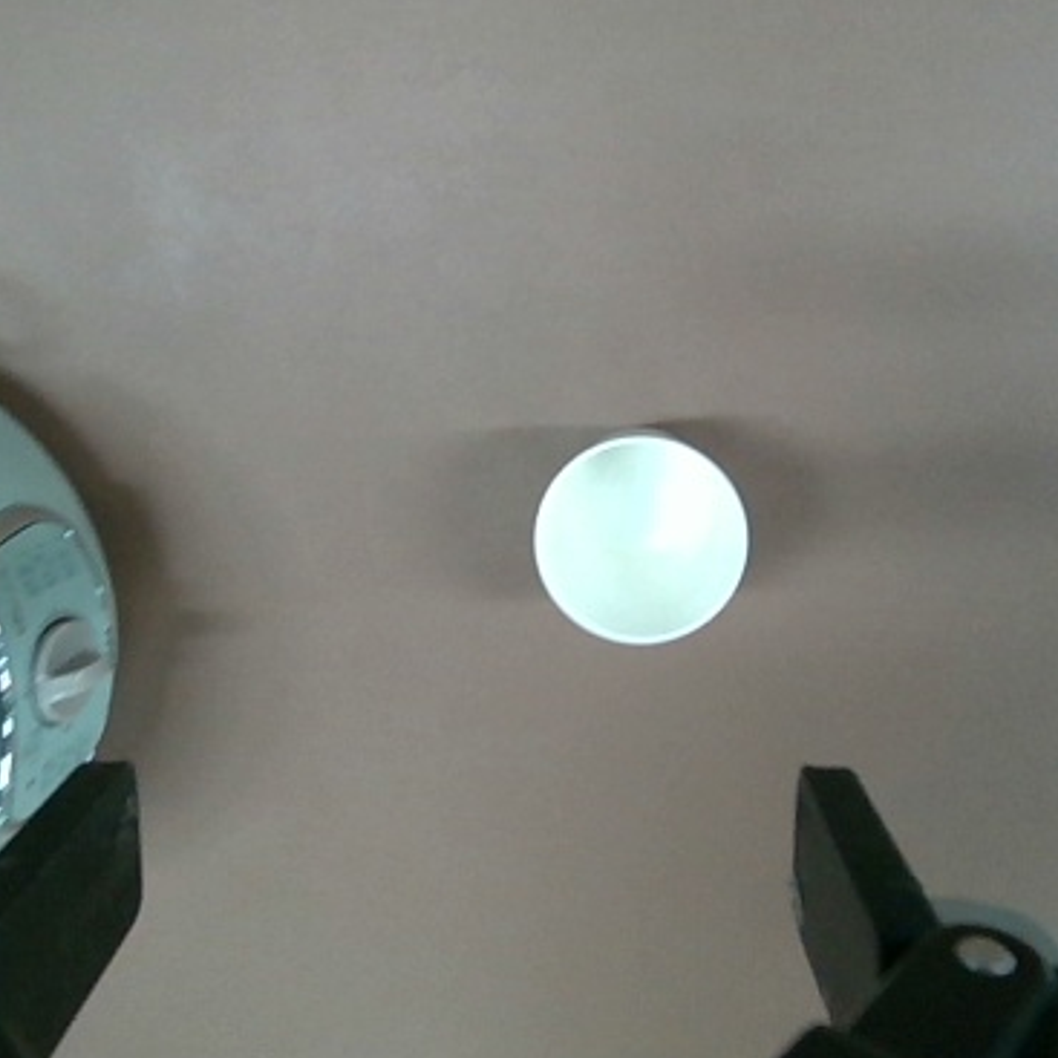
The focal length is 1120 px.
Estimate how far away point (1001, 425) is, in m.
0.470
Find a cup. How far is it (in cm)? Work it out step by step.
Pixel: (641, 540)
Opposite edges: (566, 465), (717, 616)
Size in the image = √((717 - 566)² + (616 - 465)²) = 214 px
True size ≈ 7.8 cm
Depth = focal length · true size / size in the image = 1120 · 7.8 / 214 = 40.8 cm
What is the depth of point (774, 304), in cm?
47.1
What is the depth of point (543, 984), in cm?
52.5
